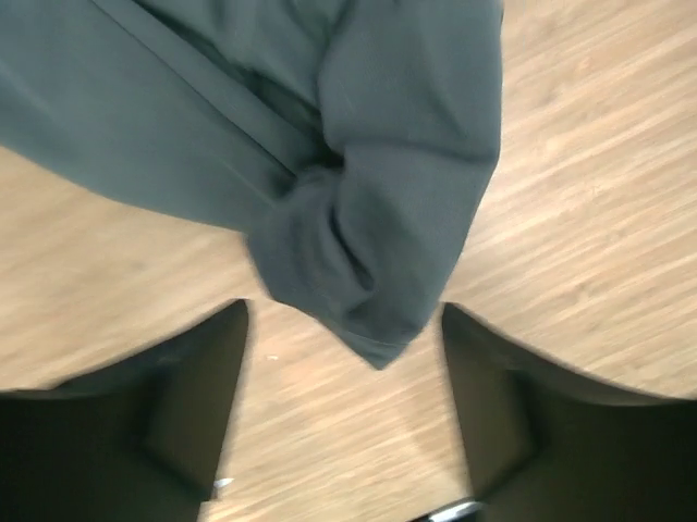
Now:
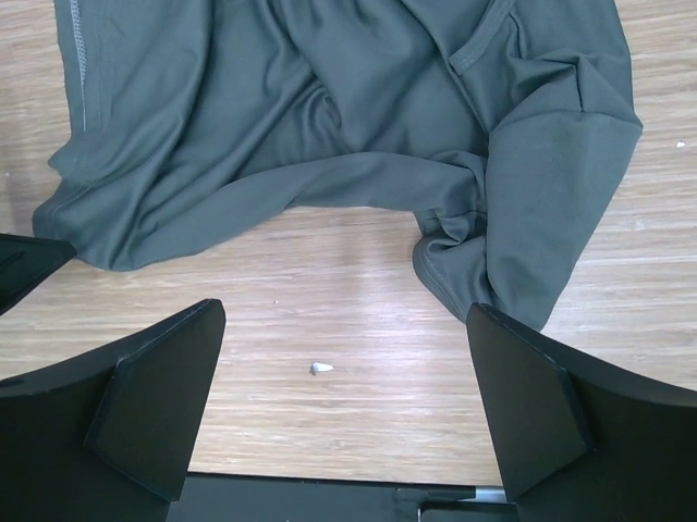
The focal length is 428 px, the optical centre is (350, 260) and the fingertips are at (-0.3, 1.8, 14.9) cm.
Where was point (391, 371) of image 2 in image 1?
[293, 455]
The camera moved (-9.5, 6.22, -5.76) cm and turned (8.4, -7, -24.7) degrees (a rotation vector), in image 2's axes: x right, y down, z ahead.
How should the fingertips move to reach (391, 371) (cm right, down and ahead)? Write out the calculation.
In image 1: (293, 455)
Lens distortion: small
Corrected for the turn = (293, 455) rotated by (-8.4, 7, 24.7) degrees = (248, 495)
Disparity in x = 248 - 391 = -143 px
Pixels from centre = 248 - 350 = -102 px
Depth = (focal length × move right - pixels from centre × move ahead) / disparity = (428 × (-9.5) - (-102) × (-5.76)) / (-143) = (-4066 - 587.52) / (-143) = -4653.52 / (-143) = 32.5 cm
Right of the camera = (x - centre x) × depth / focal length = (391 - 350) × 32.5 / 428 = 3.1 cm
Down from the camera = (y - centre y) × depth / focal length = (371 - 260) × 32.5 / 428 = 8.4 cm
Offset = (right, down, depth) - fingertips = (3.1, 8.4, 32.5) - (-0.3, 1.8, 14.9) = (3.4, 6.6, 17.6) cm
Is that point where the fingertips would close? no
